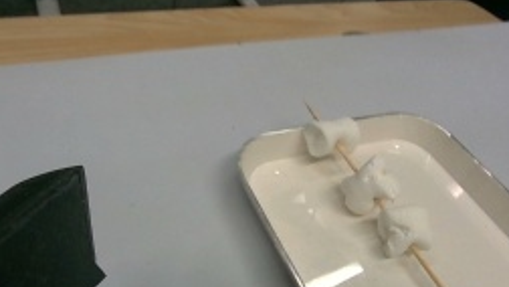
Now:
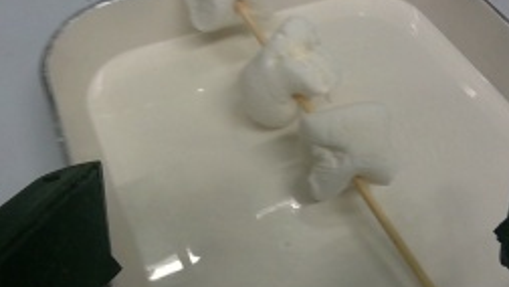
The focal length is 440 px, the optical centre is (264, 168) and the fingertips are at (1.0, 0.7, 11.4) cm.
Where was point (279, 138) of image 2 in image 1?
[362, 221]
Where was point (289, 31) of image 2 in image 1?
[375, 163]
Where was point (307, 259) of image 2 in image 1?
out of view
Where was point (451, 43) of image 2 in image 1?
[449, 174]
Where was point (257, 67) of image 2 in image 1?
[357, 181]
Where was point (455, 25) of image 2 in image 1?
[451, 164]
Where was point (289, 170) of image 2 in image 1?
[369, 240]
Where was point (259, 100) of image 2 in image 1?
[355, 198]
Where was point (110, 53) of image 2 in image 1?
[259, 162]
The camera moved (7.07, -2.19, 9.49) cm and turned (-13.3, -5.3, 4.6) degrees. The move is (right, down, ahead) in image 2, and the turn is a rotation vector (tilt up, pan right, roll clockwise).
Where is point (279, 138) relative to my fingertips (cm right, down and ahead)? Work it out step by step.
In image 1: (362, 221)
Lens distortion: small
Without the rotation = (362, 221) rotated by (13.3, 5.3, -4.6) degrees = (406, 109)
Disparity in x = 406 − 279 = 127 px
Pixels from centre = 406 − 264 = 142 px
Depth = (focal length × move right − pixels from centre × move ahead) / disparity = (440 × 7.07 − 142 × 9.49) / 127 = (3110.8 − 1347.58) / 127 = 1763.22 / 127 = 13.9 cm
Right of the camera = (x − centre x) × depth / focal length = (279 − 264) × 13.9 / 440 = 0.5 cm
Down from the camera = (y − centre y) × depth / focal length = (138 − 168) × 13.9 / 440 = -0.9 cm
Offset = (right, down, depth) − fingertips = (0.5, -0.9, 13.9) − (1.0, 0.7, 11.4) = (-0.5, -1.6, 2.5) cm
Is that point where the fingertips would close? no
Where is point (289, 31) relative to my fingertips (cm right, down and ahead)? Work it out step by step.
In image 1: (375, 163)
Lens distortion: small
Without the rotation = (375, 163) rotated by (13.3, 5.3, -4.6) degrees = (419, 46)
Disparity in x = 419 − 289 = 130 px
Pixels from centre = 419 − 264 = 155 px
Depth = (focal length × move right − pixels from centre × move ahead) / disparity = (440 × 7.07 − 155 × 9.49) / 130 = (3110.8 − 1470.95) / 130 = 1639.85 / 130 = 12.6 cm
Right of the camera = (x − centre x) × depth / focal length = (289 − 264) × 12.6 / 440 = 0.7 cm
Down from the camera = (y − centre y) × depth / focal length = (31 − 168) × 12.6 / 440 = -3.9 cm
Offset = (right, down, depth) − fingertips = (0.7, -3.9, 12.6) − (1.0, 0.7, 11.4) = (-0.3, -4.6, 1.2) cm
Is that point where the fingertips would close? no
